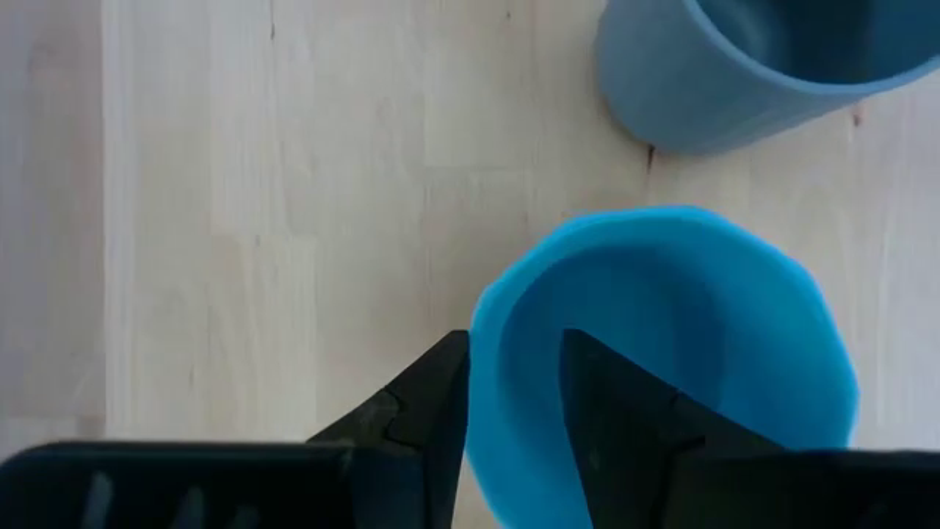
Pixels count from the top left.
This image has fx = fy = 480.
<question>The light blue mug @ [657, 278] on the left side of the tool?</question>
<answer>No</answer>
<question>gripper to the dark grey-blue mug @ [723, 71]: go left or go right?</question>
<answer>right</answer>
<question>Give the along-axis distance from the fingertip plane to the light blue mug @ [657, 278]. Report lengths in cm.</question>
<answer>5.2</answer>
<question>Question for the scene: gripper goes 7 cm ahead in its facing direction — is the dark grey-blue mug @ [723, 71] still beyond it?</question>
<answer>No</answer>
<question>Up or down from the gripper's aim in the wrist cam: how far to the dark grey-blue mug @ [723, 71] (cm)? Use signs: + is down.</question>
<answer>-6.2</answer>
